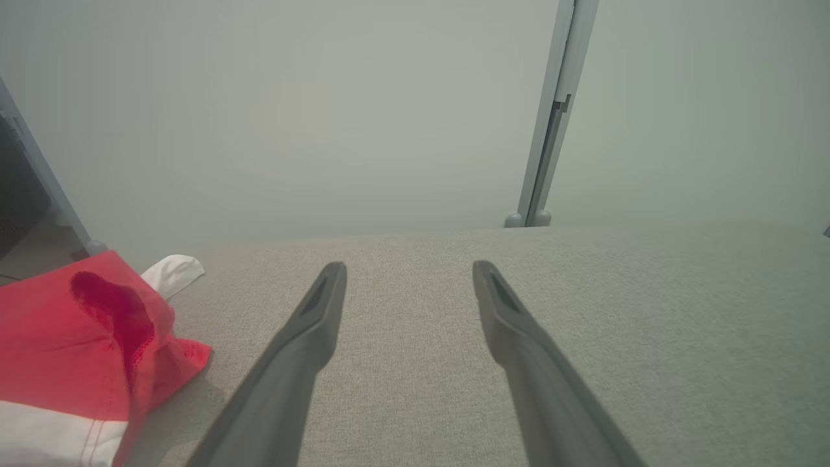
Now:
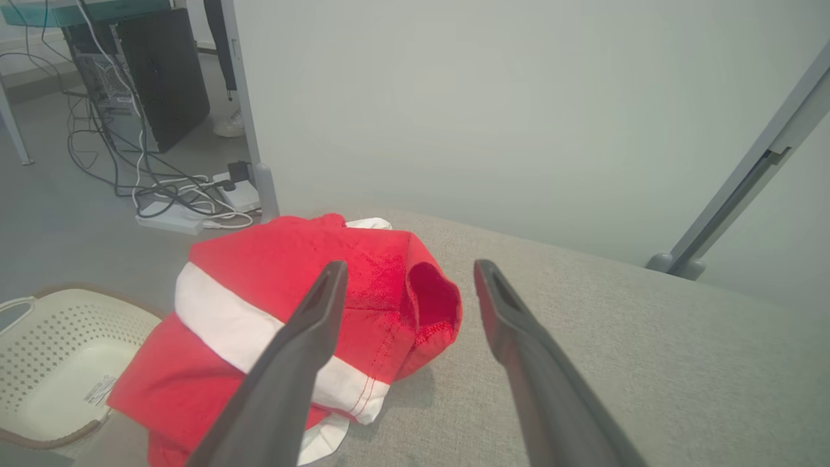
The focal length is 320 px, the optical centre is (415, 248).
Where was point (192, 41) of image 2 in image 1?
[7, 133]
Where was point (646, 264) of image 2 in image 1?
[503, 226]
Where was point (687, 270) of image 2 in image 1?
[538, 222]
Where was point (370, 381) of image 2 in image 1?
[97, 423]
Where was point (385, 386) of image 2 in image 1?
[120, 424]
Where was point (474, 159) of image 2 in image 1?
[313, 175]
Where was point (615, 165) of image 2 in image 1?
[439, 147]
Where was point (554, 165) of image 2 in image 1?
[388, 162]
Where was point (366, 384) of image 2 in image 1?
[90, 428]
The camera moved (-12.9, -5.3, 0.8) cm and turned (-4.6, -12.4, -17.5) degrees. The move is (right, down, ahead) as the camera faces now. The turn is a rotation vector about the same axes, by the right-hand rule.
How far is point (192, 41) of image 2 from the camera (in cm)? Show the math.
In image 1: (7, 133)
Lens distortion: too large to triangulate
Depth by eye ≈ 144.0 cm
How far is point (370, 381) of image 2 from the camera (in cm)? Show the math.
In image 1: (97, 423)
Lens distortion: too large to triangulate
Depth by eye ≈ 20.3 cm
